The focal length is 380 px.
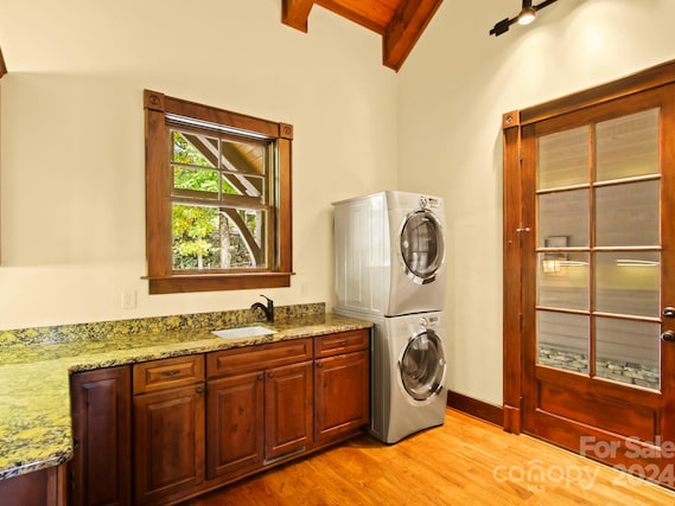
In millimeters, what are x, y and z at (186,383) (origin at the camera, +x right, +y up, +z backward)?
(-812, -702, -1994)

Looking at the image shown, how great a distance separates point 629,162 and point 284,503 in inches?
115

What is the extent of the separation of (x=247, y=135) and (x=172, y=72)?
2.16ft

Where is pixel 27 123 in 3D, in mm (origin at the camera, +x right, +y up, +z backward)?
(-1742, 727, -2048)

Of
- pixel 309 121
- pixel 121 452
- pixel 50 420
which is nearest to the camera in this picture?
pixel 50 420

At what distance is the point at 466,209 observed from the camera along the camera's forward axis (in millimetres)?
3310

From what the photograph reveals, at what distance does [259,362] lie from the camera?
2262mm

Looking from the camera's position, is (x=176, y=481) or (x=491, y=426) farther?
(x=491, y=426)

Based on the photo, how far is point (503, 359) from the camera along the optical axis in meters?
3.03

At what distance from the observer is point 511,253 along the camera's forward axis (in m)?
2.98

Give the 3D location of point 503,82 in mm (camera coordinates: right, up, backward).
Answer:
(1320, 1363, -3062)

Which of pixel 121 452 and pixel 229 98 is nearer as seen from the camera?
pixel 121 452

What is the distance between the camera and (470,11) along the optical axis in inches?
128

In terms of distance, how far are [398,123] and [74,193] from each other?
2958mm

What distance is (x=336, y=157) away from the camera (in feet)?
11.2

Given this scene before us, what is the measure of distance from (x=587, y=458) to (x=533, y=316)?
3.16ft

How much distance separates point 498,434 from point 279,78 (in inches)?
130

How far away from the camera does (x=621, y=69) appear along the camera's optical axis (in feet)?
8.04

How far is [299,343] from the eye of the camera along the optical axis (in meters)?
2.45

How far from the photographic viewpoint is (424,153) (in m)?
3.66

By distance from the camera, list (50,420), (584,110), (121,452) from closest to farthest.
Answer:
(50,420), (121,452), (584,110)

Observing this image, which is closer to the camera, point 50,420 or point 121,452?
point 50,420

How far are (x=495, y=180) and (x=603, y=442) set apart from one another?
6.47 feet
